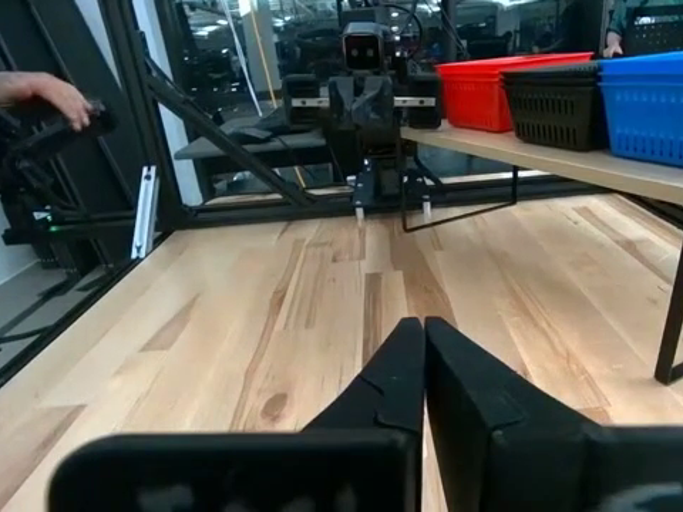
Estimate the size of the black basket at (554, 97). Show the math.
Real size: about 6.7 cm
Edge pixels: (550, 66), (560, 147)
Size in the image = sqrt((560 - 550)^2 + (147 - 66)^2) = 82 px
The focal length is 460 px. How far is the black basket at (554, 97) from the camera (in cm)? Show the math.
Distance = focal length * real size / size in the image = 460 * 6.7 / 82 = 37.6 cm
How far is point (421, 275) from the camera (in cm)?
53.4
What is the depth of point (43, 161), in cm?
76.6
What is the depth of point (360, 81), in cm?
52.2
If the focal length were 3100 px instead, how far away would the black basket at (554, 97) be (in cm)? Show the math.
Distance = focal length * real size / size in the image = 3100 * 6.7 / 82 = 253.3 cm
